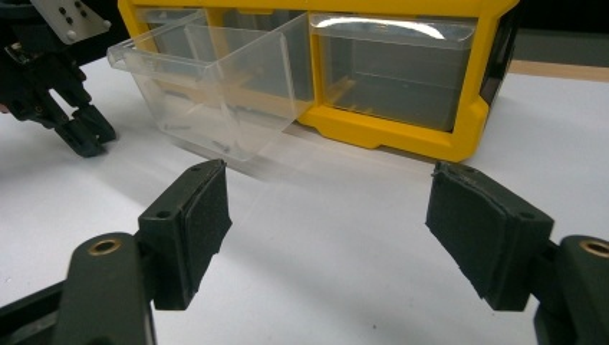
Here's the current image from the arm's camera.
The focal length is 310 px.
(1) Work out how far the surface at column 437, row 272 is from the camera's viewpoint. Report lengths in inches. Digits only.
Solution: 7.0
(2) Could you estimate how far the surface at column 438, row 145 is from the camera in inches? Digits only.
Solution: 9.0
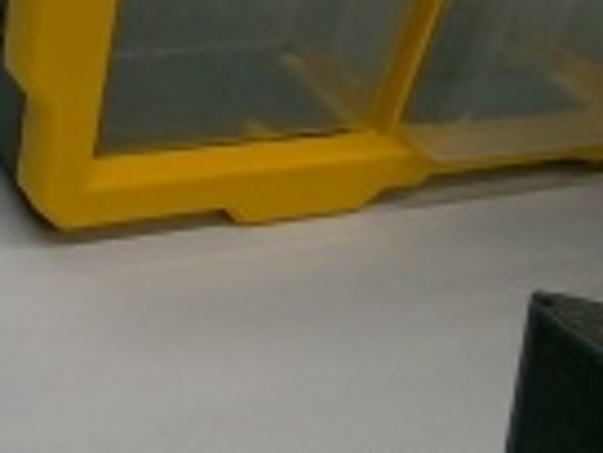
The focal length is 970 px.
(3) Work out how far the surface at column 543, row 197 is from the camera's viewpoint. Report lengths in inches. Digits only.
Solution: 16.1
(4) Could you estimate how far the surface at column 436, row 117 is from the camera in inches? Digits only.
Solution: 13.8
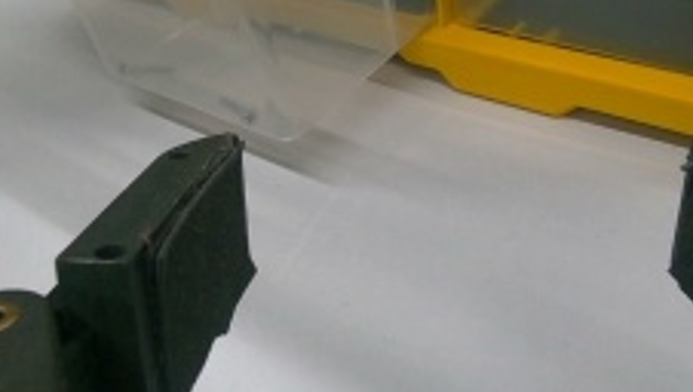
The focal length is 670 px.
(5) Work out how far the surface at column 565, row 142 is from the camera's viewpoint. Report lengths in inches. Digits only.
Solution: 9.9
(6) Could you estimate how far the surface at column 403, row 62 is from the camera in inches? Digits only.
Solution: 12.4
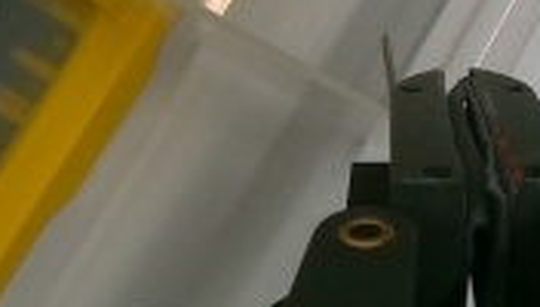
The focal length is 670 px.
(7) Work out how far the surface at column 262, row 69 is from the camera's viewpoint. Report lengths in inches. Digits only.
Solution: 9.1
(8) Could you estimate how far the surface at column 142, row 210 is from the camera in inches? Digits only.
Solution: 9.2
